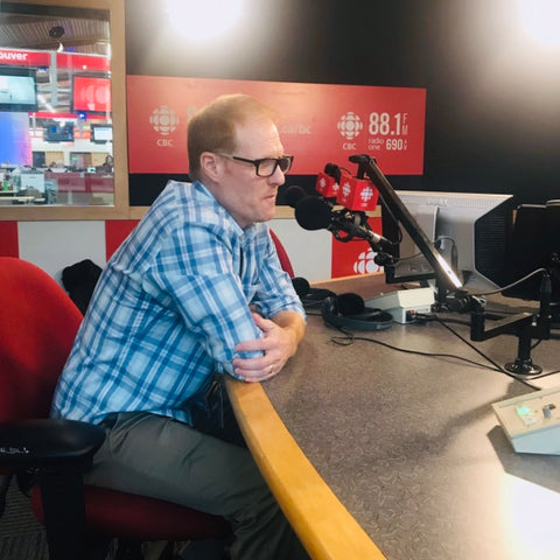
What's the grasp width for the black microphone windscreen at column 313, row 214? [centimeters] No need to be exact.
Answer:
roughly 9 centimeters
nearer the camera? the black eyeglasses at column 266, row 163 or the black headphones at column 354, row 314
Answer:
the black eyeglasses
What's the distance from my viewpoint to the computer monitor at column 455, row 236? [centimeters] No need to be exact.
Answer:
roughly 252 centimeters
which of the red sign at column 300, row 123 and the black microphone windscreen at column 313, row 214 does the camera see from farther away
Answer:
the red sign
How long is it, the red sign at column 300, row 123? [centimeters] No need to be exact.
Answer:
roughly 133 centimeters
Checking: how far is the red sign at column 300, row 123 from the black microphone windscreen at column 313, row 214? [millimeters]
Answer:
roughly 1688 millimeters
